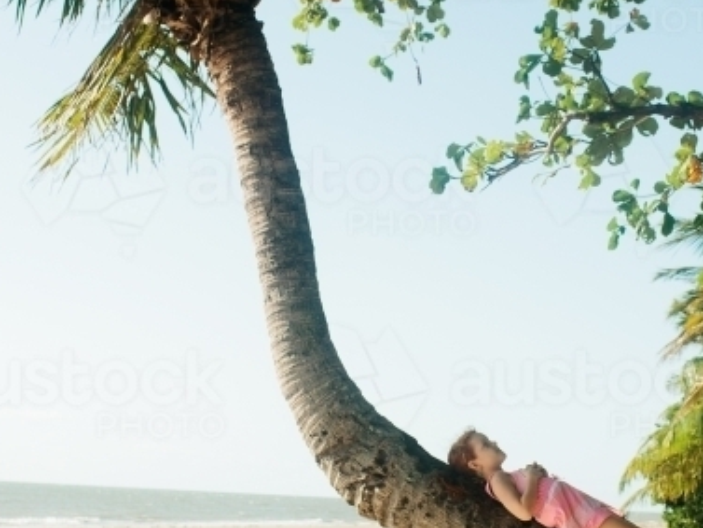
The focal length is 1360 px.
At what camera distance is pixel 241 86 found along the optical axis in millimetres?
5372

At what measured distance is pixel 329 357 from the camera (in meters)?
4.99

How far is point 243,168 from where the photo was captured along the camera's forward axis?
5.32 metres

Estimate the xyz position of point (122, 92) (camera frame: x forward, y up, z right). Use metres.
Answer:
(7.47, 0.92, -1.22)

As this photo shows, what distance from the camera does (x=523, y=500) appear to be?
15.5 feet

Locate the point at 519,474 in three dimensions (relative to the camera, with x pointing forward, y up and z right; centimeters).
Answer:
(480, -75, 60)

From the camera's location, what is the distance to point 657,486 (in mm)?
22949

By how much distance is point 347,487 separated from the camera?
189 inches

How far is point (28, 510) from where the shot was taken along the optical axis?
230 feet

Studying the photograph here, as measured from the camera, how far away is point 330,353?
5.01 m

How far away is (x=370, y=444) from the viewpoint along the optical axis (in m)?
4.79

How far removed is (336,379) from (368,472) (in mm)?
382

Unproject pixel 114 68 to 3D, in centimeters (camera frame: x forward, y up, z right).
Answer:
(639, 90, -108)
